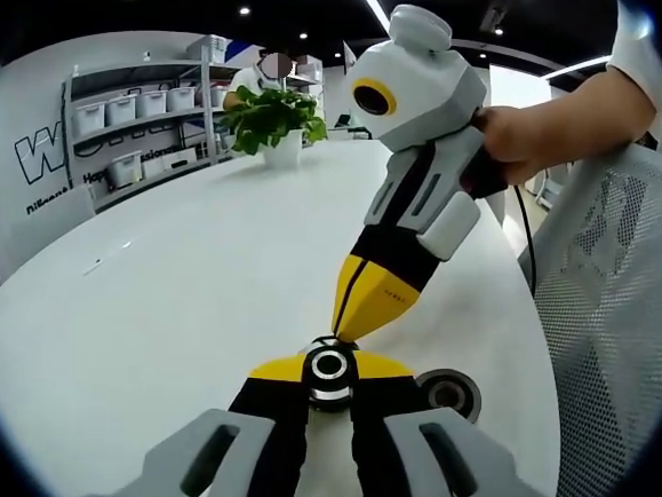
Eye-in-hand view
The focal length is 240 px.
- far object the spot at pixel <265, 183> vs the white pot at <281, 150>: The white pot at <281, 150>.
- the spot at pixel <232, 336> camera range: 16.6 centimeters.
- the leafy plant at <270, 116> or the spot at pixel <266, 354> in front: The spot at pixel <266, 354>.
